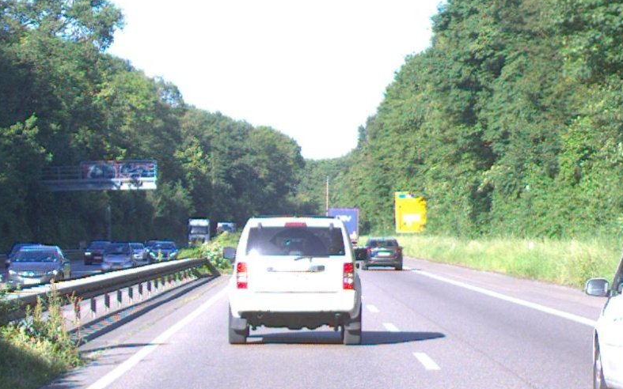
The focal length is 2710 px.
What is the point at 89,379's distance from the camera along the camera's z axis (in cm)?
2676

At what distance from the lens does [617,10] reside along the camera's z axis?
79936 millimetres

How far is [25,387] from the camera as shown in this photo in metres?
24.3

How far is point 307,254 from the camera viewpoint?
35782 millimetres

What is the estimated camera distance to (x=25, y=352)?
28394mm
